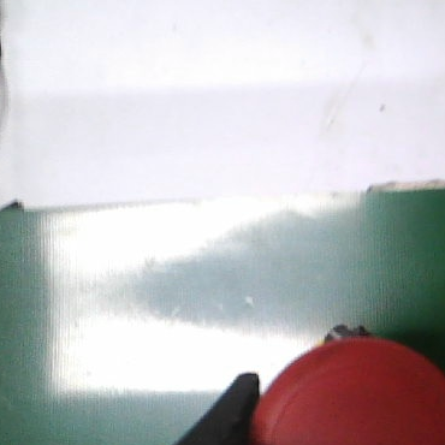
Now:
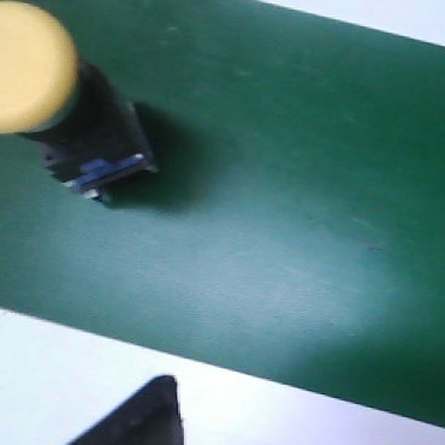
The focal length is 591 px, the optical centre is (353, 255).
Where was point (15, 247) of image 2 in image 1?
out of view
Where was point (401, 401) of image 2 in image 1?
out of view
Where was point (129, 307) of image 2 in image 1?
out of view
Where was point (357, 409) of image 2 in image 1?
out of view
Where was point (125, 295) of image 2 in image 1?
out of view
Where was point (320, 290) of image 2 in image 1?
out of view
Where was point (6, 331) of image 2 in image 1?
out of view
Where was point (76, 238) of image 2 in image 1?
out of view
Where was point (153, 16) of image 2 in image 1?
out of view
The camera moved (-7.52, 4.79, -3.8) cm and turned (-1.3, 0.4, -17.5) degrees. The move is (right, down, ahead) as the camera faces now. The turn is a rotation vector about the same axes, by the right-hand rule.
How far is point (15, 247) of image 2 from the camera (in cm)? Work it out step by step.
In image 1: out of view, so can't triangulate
Depth ≈ 22.9 cm
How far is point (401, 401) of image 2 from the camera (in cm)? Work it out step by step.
In image 1: out of view, so can't triangulate
Depth ≈ 22.2 cm
